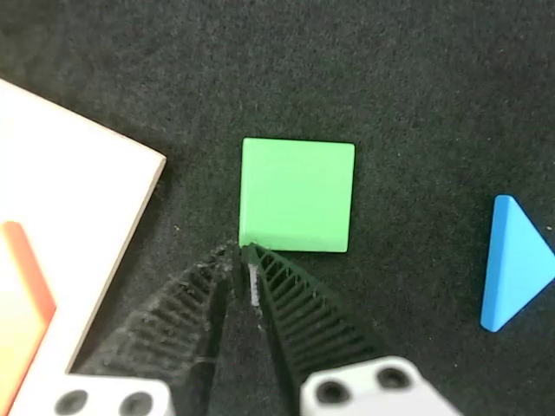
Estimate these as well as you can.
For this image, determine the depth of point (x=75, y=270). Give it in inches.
5.1 in
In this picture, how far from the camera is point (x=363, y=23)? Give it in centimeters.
13.0 cm
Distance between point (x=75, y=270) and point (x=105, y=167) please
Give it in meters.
0.036 m
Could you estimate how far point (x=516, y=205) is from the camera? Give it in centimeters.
13.6 cm
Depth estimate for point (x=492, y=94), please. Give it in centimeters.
13.7 cm
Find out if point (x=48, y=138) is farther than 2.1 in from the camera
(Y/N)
Y
